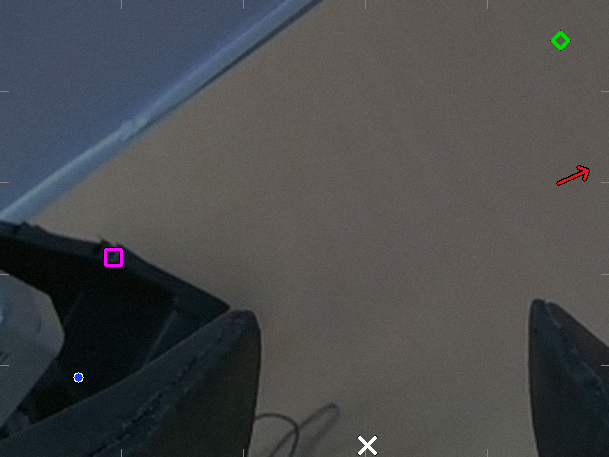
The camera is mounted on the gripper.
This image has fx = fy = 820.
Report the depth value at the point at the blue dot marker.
~21.4 inches
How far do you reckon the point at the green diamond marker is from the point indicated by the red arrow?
~3.7 inches
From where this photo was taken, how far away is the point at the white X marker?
~15.3 inches
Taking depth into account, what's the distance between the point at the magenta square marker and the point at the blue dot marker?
~5.1 inches
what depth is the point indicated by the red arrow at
~15.3 inches
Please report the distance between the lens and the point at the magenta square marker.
~17.8 inches
